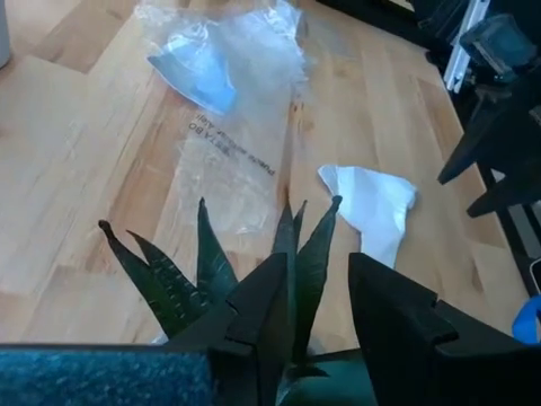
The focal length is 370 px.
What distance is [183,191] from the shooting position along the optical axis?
254 millimetres

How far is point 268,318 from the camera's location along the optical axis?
0.068 m

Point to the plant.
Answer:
(213, 263)

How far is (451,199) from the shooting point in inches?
14.11

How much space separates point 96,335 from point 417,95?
44.8cm

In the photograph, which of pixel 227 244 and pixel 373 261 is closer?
pixel 373 261

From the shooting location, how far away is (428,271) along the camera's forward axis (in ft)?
0.949

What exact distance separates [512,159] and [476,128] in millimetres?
47

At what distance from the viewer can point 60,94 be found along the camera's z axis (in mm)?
269

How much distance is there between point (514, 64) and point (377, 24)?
37.8 centimetres

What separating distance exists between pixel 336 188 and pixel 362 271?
0.220m

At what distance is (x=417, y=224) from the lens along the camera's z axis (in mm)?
318

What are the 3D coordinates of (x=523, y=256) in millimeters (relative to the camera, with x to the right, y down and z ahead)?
(244, 52, 341)

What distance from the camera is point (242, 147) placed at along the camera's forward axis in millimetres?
300

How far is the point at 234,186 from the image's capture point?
272mm

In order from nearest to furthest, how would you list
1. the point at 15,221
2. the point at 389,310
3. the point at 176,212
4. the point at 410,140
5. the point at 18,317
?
the point at 389,310 < the point at 18,317 < the point at 15,221 < the point at 176,212 < the point at 410,140

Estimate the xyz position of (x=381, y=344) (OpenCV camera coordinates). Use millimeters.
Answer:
(24, 30, 77)

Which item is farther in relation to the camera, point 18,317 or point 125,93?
point 125,93
